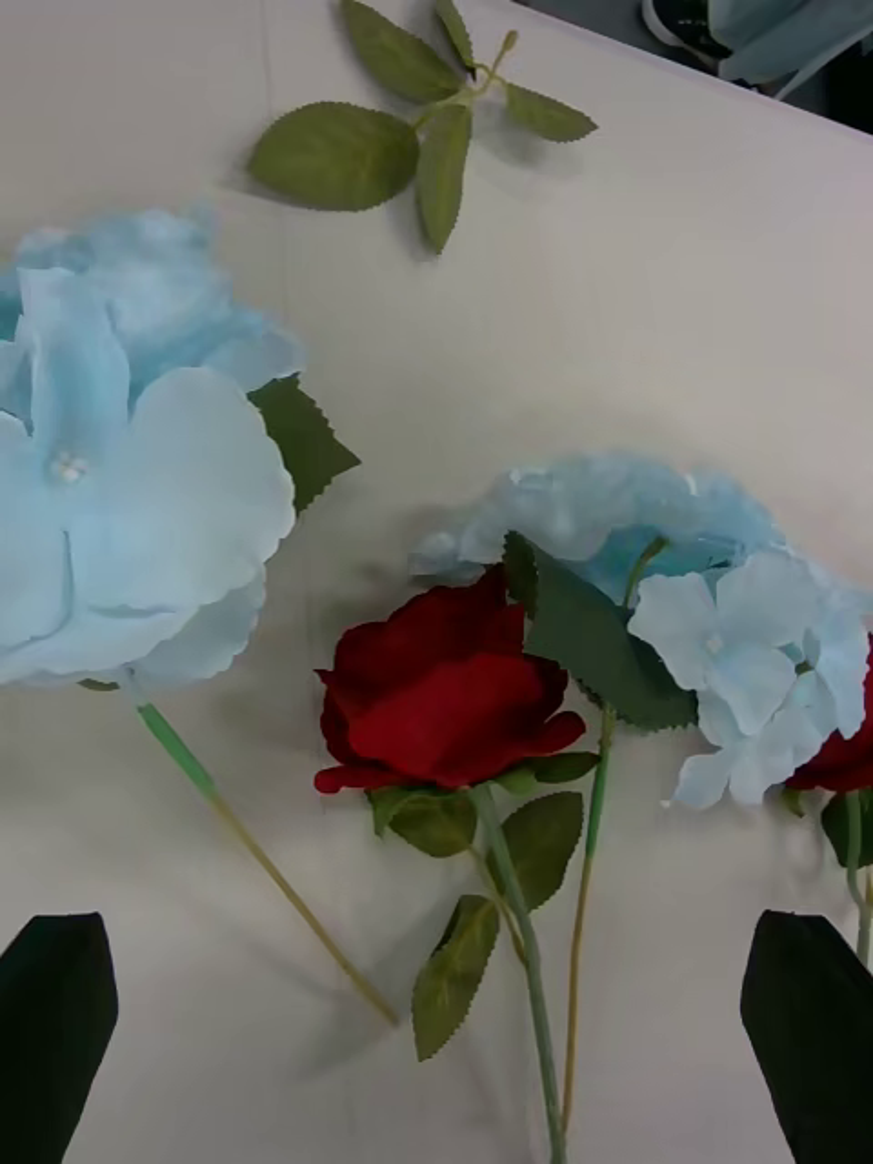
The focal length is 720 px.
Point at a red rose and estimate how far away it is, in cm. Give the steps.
Location: (444, 684)
Endpoints: (394, 613), (462, 784)
Size in the image = sqrt((462 - 394)^2 + (784 - 613)^2) = 184 px
Actual size ≈ 5.7 cm
Depth = focal length * actual size / size in the image = 720 * 5.7 / 184 = 22.3 cm
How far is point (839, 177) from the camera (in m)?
0.43
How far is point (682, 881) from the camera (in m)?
0.33
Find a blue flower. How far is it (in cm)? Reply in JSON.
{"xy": [601, 515], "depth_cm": 24.0}
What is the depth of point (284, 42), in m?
0.28
